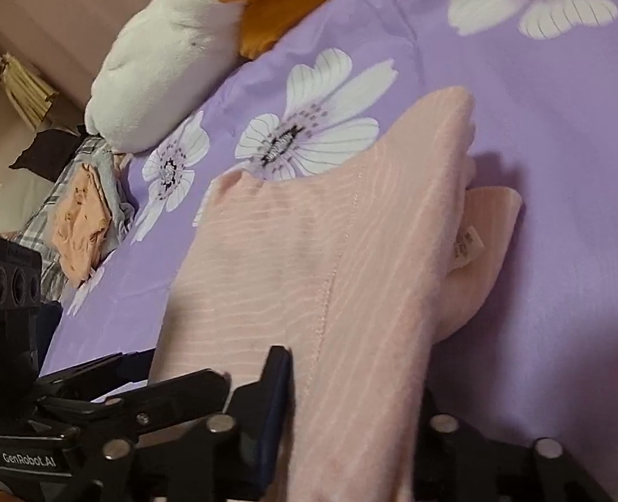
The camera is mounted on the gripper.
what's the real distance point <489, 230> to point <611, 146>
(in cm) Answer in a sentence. Point <611, 146> lies at a distance from point <489, 230> of about 7.7 centimeters.
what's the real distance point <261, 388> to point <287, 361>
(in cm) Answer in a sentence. Point <287, 361> lies at a distance from point <261, 388> of about 1.8 centimeters.
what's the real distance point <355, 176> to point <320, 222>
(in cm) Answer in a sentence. Point <320, 222> lies at a distance from point <355, 176> of about 2.8 centimeters.
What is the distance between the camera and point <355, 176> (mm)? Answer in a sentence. Looking through the camera, point <355, 176> is about 167 millimeters away.
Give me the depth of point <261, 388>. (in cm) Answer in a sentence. The distance from the camera to point <261, 388> is 9.6 centimeters.
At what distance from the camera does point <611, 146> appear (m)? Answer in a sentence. From where the picture was taken, point <611, 146> is about 0.108 meters away.
